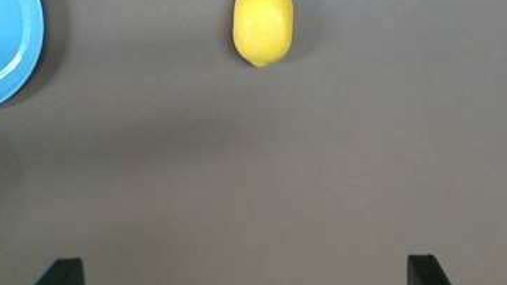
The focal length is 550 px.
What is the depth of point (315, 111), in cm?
60.5
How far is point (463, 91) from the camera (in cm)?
60.2
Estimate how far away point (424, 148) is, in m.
0.613
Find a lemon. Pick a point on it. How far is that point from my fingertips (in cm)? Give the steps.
Where the fingertips would meet: pixel (247, 264), depth: about 16.4 cm
Lemon: pixel (262, 9), depth: about 52.3 cm
Forward = object depth - fingertip depth = 52.3 - 16.4 = 35.9 cm
Right of the fingertips: about -0.9 cm
Down from the fingertips: about -11.2 cm
Straight-line distance = sqrt(forward^2 + right^2 + down^2) = sqrt(35.9^2 + (-0.9)^2 + (-11.2)^2) = 37.6 cm
